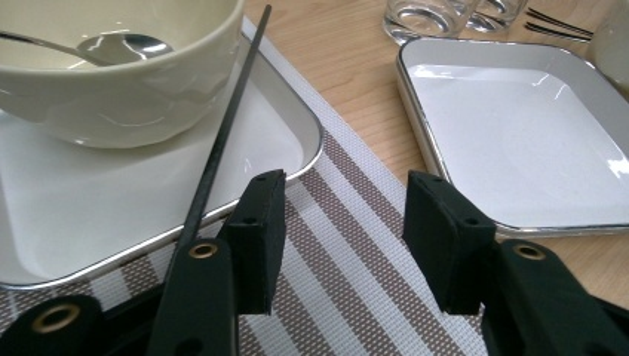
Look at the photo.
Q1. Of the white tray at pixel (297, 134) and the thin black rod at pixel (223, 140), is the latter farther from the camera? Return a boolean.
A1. False

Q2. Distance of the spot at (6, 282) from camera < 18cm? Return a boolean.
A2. True

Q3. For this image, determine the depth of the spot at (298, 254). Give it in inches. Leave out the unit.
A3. 5.8

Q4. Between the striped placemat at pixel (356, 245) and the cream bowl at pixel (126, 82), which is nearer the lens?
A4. cream bowl

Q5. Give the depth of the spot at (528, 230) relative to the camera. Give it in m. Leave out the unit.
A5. 0.142

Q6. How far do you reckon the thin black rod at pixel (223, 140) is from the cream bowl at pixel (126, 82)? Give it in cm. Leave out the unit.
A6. 4.8

